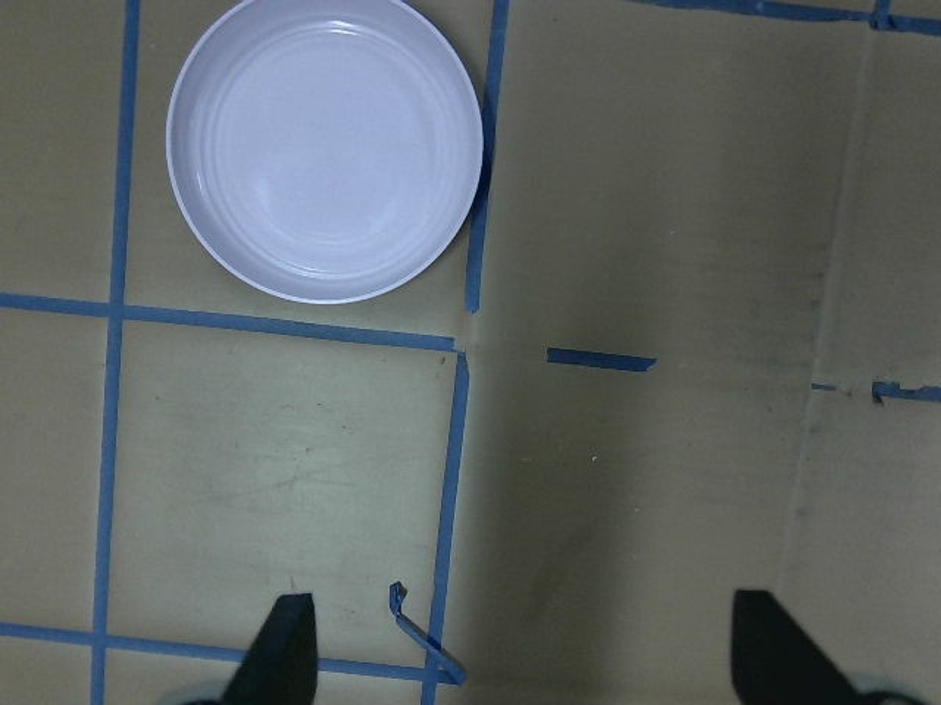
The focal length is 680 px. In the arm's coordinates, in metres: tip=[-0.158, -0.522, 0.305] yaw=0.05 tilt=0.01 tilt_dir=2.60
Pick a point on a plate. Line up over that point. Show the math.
Plate: pixel (325, 135)
Spot straight below the gripper: (498, 394)
Gap right in the image ≈ -0.112 m
Gap up in the image ≈ 0.175 m
Image right, in the arm's axes = (cos(yaw), sin(yaw)) = (cos(0.05), sin(0.05)) = (0.999, 0.050)
Image up, in the arm's axes = (-sin(yaw), cos(yaw)) = (-0.050, 0.999)
Move = gap right · image right + gap up · image up = -0.112 · (0.999, 0.050) + 0.175 · (-0.050, 0.999) = (-0.121, 0.169) m
New position = tip + move = (-0.158, -0.522) + (-0.121, 0.169) = (-0.279, -0.353) m
Distance to move = √((-0.121)² + 0.169²) = 0.208 m
Lined up to begin with (within 0.02 m)? 0.208 ≥ 0.02, so no
